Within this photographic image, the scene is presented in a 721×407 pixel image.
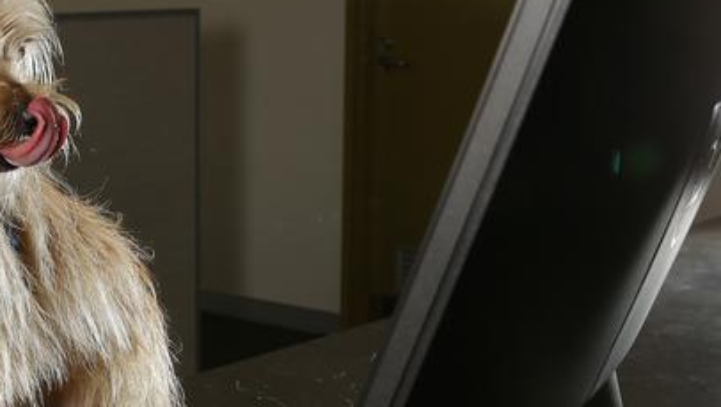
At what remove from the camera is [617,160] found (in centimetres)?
50

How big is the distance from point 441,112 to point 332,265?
0.74 meters

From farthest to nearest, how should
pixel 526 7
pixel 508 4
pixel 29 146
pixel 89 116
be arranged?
1. pixel 508 4
2. pixel 89 116
3. pixel 29 146
4. pixel 526 7

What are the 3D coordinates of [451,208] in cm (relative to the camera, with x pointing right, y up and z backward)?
(3, 0, -44)

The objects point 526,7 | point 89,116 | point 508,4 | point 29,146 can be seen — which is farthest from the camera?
point 508,4

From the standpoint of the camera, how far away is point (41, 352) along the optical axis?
0.62 metres

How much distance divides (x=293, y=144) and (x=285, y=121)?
0.32ft

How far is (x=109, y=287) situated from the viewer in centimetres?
66

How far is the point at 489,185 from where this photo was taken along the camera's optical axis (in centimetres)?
43

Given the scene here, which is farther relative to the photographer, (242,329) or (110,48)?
(242,329)

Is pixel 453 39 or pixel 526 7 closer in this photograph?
pixel 526 7

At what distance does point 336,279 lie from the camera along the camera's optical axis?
201 inches

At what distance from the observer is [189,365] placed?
2.39m

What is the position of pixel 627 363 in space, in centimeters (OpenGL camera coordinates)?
(27, -16, -136)

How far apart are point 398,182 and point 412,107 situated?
0.29 meters

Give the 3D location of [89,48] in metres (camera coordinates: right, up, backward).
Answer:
(-0.44, 0.25, -2.14)

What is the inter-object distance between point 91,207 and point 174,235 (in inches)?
59.2

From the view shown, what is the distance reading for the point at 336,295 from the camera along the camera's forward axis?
5.12 m

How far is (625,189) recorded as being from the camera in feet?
1.71

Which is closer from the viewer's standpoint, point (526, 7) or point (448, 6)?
point (526, 7)

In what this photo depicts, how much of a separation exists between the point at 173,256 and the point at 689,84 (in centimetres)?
176

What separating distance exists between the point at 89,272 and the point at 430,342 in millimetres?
254

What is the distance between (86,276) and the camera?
25.5 inches
